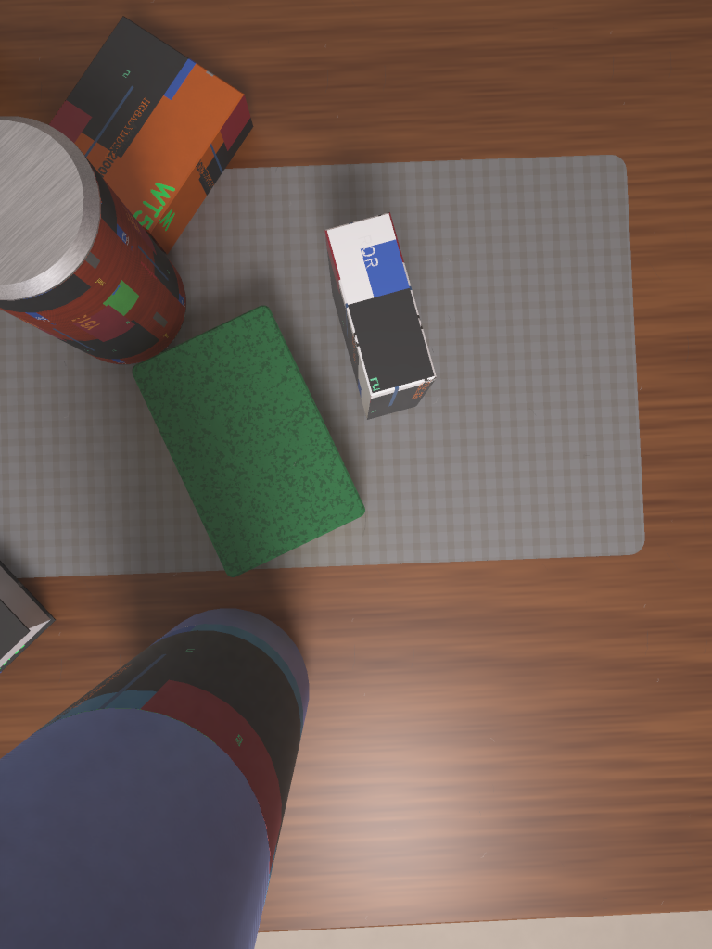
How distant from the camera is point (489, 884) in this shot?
0.333 metres

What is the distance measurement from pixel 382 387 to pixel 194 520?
14.3 centimetres

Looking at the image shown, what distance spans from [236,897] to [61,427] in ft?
0.870

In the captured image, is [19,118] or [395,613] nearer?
[19,118]

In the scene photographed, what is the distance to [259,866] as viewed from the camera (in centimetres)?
16.6

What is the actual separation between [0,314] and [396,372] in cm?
23.1

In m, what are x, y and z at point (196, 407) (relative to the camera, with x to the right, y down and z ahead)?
(-0.076, -0.032, 0.300)

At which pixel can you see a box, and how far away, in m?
(378, 315), 0.253 m

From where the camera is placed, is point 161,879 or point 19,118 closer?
point 161,879

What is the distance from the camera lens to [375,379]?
25.3cm

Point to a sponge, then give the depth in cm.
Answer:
(247,440), 29.9 cm

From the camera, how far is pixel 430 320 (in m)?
0.341

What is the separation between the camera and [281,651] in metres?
0.303

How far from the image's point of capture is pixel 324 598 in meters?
0.337

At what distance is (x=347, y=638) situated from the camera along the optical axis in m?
0.337

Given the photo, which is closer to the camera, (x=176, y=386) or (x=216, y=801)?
(x=216, y=801)

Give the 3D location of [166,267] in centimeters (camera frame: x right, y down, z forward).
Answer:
(-9.2, -10.0, 30.4)

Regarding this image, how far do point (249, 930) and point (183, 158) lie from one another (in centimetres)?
31.7

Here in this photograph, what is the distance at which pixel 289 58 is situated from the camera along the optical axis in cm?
34.5
